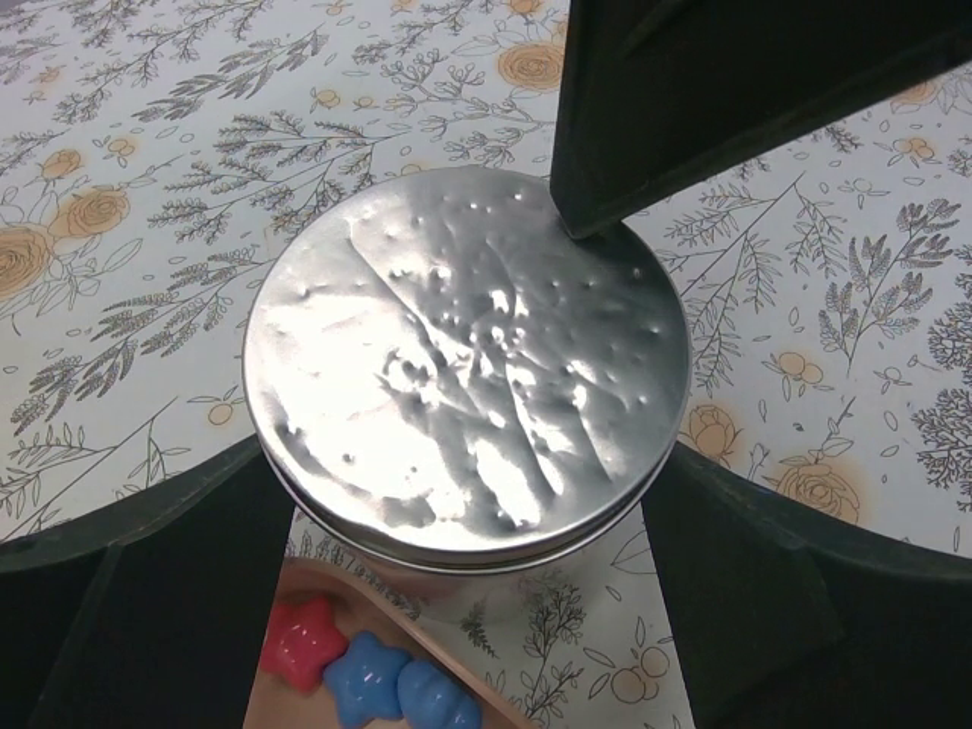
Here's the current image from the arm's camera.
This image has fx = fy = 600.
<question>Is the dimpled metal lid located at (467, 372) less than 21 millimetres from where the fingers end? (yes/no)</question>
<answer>no</answer>
